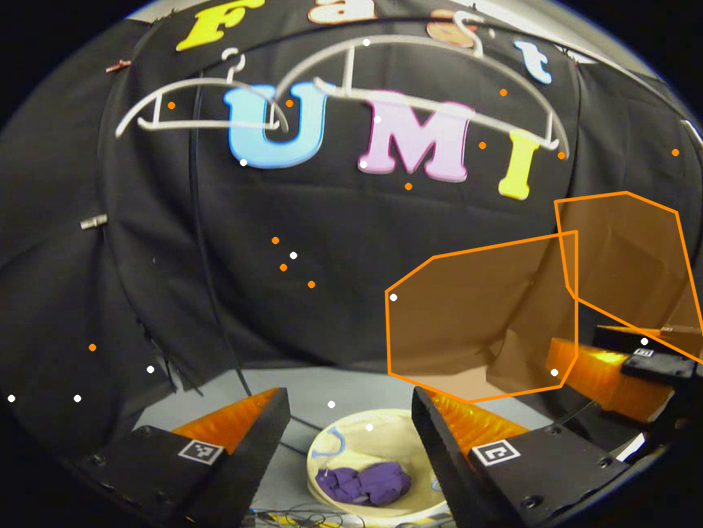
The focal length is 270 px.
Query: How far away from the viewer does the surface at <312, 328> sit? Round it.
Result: 1.00 meters
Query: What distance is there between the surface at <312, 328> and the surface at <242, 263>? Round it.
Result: 0.41 meters
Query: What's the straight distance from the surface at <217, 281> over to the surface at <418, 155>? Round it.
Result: 0.80 meters
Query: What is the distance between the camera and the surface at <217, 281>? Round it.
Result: 0.83 meters
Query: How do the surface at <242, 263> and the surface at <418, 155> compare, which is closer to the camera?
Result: the surface at <418, 155>
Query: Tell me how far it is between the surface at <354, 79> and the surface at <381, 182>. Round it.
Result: 0.35 meters
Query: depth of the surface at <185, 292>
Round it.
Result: 0.84 meters
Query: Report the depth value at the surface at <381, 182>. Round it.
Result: 0.70 meters
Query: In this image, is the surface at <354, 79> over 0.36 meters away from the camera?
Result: yes
